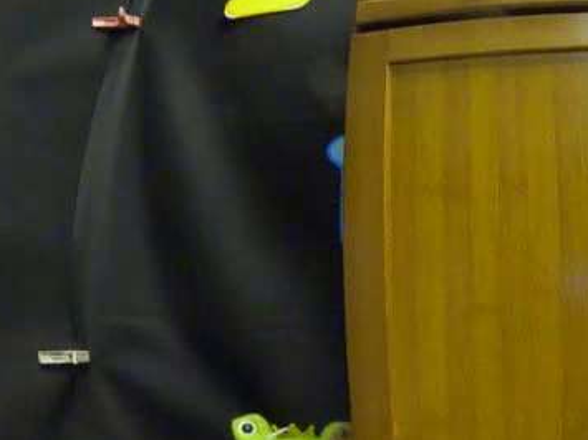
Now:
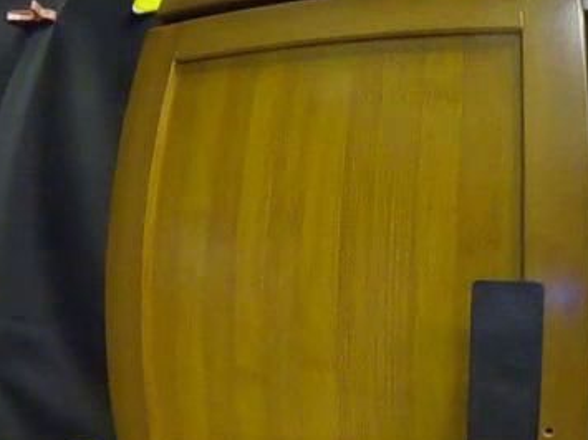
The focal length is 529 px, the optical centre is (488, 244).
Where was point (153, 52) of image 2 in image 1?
[363, 55]
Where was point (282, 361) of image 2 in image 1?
[516, 299]
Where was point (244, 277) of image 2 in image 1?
[481, 236]
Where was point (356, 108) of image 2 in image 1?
[560, 106]
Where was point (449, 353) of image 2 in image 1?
out of view
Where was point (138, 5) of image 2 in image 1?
[230, 12]
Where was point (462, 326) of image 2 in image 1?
out of view
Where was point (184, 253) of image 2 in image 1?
[423, 221]
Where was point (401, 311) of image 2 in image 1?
out of view
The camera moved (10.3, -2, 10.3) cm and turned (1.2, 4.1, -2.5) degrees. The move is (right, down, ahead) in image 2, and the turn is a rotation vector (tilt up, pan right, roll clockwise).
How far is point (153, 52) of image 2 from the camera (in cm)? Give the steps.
Match in image 1: (363, 55)
Lens distortion: too large to triangulate
Estimated depth: about 28.1 cm
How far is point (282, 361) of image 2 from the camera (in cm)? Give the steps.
Match in image 1: (516, 299)
Lens distortion: too large to triangulate
Estimated depth: about 26.6 cm
